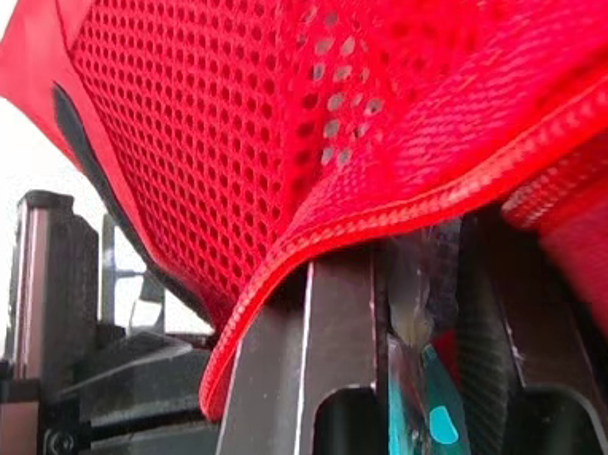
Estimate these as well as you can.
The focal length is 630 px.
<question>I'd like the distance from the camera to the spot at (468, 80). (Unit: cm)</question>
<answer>6.6 centimetres.</answer>
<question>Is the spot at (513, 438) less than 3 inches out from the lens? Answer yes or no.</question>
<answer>Yes.</answer>
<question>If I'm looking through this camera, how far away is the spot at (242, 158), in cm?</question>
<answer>11.2 centimetres.</answer>
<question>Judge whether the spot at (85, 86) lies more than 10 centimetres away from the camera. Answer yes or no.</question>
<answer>Yes.</answer>
